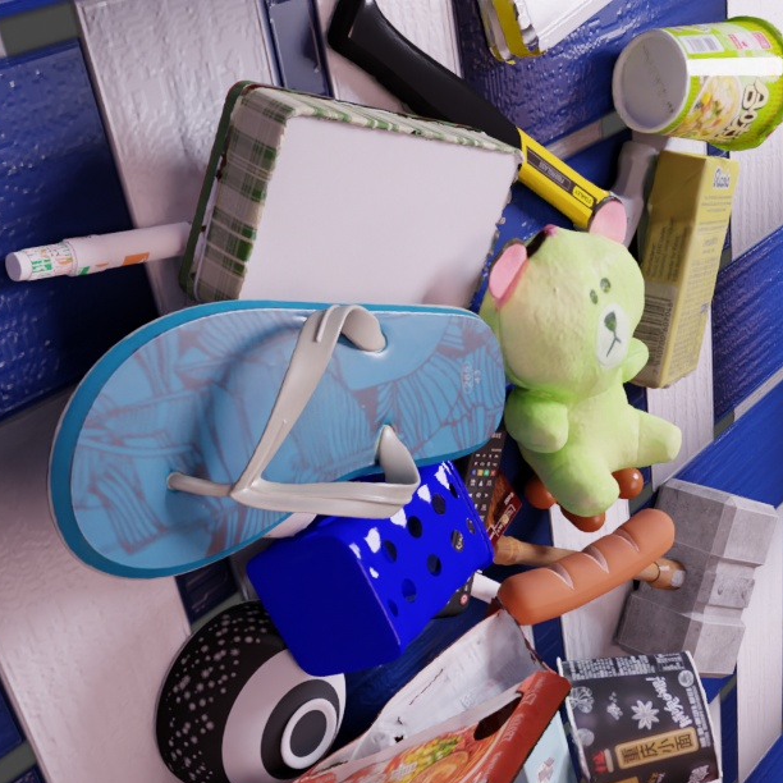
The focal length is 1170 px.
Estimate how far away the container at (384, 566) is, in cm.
68.2
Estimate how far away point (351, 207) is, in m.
0.61
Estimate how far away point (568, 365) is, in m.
0.72
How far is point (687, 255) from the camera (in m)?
0.90
